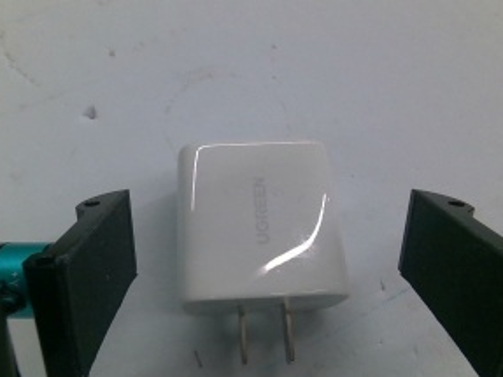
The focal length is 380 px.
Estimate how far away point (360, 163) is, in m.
0.148
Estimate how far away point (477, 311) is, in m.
0.075
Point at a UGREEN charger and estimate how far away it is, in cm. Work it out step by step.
Position in the image: (262, 260)
Endpoints: (178, 255), (343, 249)
Apparent size = √((343 - 178)² + (255 - 249)²) = 165 px
True size ≈ 4.5 cm
Depth = focal length × true size / apparent size = 380 × 4.5 / 165 = 10.4 cm
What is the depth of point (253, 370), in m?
0.116
